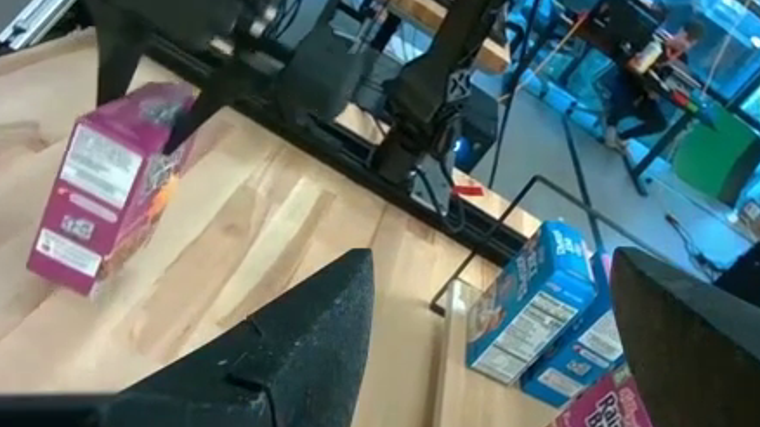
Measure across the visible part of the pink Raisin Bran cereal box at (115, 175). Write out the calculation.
Real size ≈ 13.9 cm
Edge pixels: (63, 285), (159, 84)
Size in pixels = √((159 − 63)² + (285 − 84)²) = 223 px
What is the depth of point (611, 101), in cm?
421.1
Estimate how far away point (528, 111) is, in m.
4.347
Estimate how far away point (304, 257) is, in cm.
52.5
